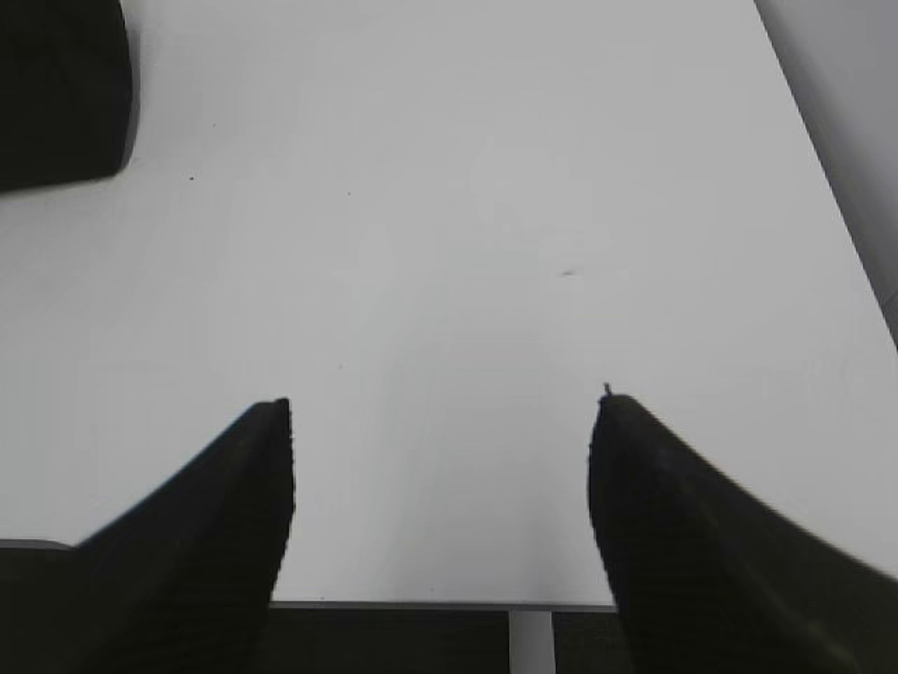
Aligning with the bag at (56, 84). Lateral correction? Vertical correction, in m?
That's 0.205 m to the left and 0.029 m up.

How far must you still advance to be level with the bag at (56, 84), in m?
Roughly 0.299 m ahead of the tips.

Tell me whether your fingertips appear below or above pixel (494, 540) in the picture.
The fingertips appear above pixel (494, 540) in the picture.

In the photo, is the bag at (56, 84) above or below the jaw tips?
In the photo, the bag at (56, 84) is above the jaw tips.

